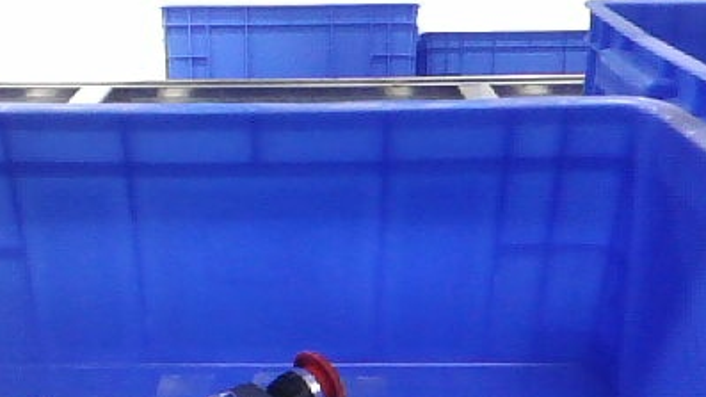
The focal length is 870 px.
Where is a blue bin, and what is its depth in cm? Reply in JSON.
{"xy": [347, 40], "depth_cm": 149.9}
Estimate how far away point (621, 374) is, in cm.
48.5
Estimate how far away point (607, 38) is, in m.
0.700
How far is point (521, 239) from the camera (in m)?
0.491
